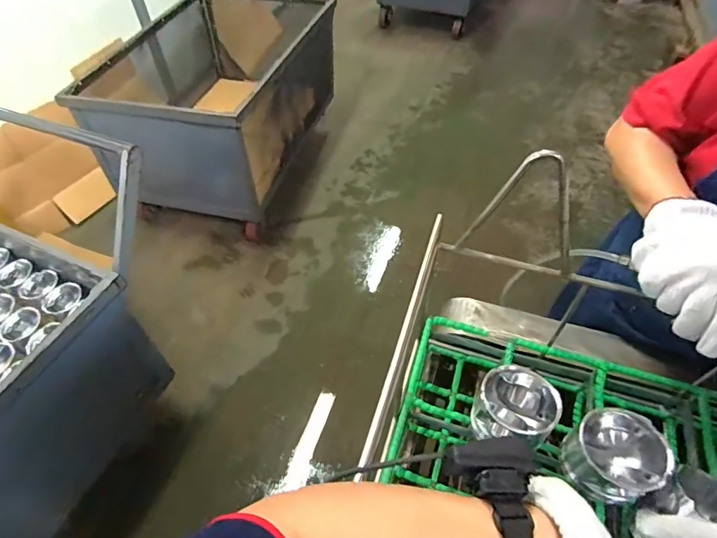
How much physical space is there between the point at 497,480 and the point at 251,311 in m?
1.375

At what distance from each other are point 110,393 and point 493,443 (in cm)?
102.4

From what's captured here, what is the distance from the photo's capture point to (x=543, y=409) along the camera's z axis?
590 mm

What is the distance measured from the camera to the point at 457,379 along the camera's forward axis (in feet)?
2.579

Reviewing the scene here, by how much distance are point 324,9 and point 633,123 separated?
5.874 feet

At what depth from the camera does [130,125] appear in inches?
62.89

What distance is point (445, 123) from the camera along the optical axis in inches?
105.33

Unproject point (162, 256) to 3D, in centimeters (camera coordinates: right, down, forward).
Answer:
(-85.3, -5.4, 179.5)

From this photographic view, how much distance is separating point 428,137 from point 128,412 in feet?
7.413

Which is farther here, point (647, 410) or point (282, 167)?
point (282, 167)

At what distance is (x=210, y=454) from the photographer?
128.4cm

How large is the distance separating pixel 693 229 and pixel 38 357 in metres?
1.099

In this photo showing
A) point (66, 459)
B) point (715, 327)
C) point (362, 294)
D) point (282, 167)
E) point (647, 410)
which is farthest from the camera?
point (282, 167)

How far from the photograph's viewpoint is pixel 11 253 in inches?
44.03

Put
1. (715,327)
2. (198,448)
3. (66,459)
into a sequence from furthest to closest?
(198,448) > (66,459) > (715,327)

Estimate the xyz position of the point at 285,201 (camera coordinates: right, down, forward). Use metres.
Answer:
(-0.346, -0.317, 1.980)

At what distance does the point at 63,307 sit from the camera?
1022 millimetres

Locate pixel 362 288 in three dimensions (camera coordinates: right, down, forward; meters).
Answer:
(0.011, 0.078, 1.747)

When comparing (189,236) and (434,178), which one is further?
(434,178)

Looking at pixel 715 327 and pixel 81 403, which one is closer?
pixel 715 327

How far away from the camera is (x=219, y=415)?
1.339m

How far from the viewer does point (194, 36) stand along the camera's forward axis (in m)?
2.283

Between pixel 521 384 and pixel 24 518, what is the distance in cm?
105.4
